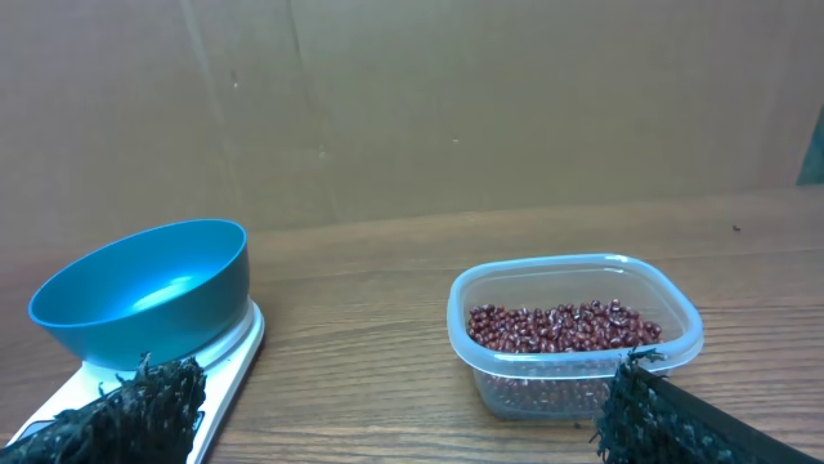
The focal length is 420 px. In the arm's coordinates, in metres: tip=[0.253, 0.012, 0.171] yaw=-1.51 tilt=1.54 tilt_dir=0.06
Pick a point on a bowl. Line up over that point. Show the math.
Bowl: pixel (542, 386)
Going straight down, the gripper lands: below the image
Offset right in the image ≈ 0.068 m
Offset up in the image ≈ 0.123 m
Image right, in the arm's axes = (cos(yaw), sin(yaw)) = (cos(-1.51), sin(-1.51)) = (0.061, -0.998)
Image up, in the arm's axes = (-sin(yaw), cos(yaw)) = (0.998, 0.061)
Move = offset right × image right + offset up × image up = 0.068 × (0.061, -0.998) + 0.123 × (0.998, 0.061) = (0.127, -0.060) m
Goal = tip + move = (0.253, 0.012) + (0.127, -0.060) = (0.380, -0.048) m
Distance to move = √(0.127² + (-0.060)²) = 0.140 m
Lined up to begin with (within 0.02 m)? 0.140 ≥ 0.02, so no
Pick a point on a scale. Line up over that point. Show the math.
Scale: pixel (224, 358)
Going straight down, the gripper lands: below the image
Offset right in the image ≈ -0.177 m
Offset up in the image ≈ 0.197 m
Image right, in the arm's axes = (cos(yaw), sin(yaw)) = (cos(-1.51), sin(-1.51)) = (0.061, -0.998)
Image up, in the arm's axes = (-sin(yaw), cos(yaw)) = (0.998, 0.061)
Move = offset right × image right + offset up × image up = -0.177 × (0.061, -0.998) + 0.197 × (0.998, 0.061) = (0.186, 0.189) m
Goal = tip + move = (0.253, 0.012) + (0.186, 0.189) = (0.439, 0.201) m
Distance to move = √(0.186² + 0.189²) = 0.265 m
Lined up to begin with (within 0.02 m)? 0.265 ≥ 0.02, so no
